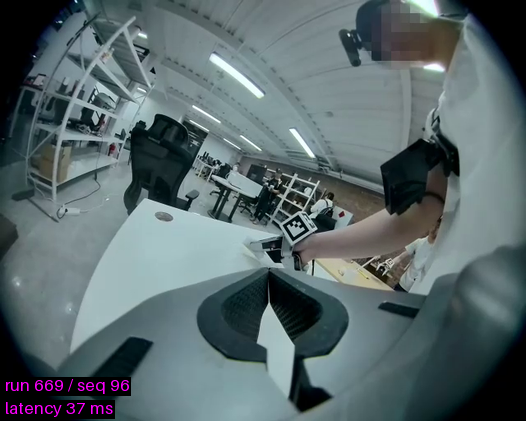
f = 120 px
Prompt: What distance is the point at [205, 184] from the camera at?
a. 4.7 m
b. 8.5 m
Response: a. 4.7 m

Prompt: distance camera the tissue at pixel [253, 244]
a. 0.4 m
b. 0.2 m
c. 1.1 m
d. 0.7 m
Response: a. 0.4 m

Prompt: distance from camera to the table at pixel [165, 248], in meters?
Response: 0.2 m.

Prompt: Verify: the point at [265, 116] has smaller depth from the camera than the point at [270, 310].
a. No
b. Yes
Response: a. No

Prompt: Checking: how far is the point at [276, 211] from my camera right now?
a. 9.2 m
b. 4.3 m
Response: b. 4.3 m

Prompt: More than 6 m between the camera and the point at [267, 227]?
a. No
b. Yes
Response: a. No

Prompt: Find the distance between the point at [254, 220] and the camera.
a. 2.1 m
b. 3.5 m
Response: b. 3.5 m

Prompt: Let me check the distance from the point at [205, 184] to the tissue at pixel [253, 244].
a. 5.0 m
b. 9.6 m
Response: a. 5.0 m

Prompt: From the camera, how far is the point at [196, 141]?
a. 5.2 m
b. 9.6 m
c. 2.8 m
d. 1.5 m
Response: a. 5.2 m

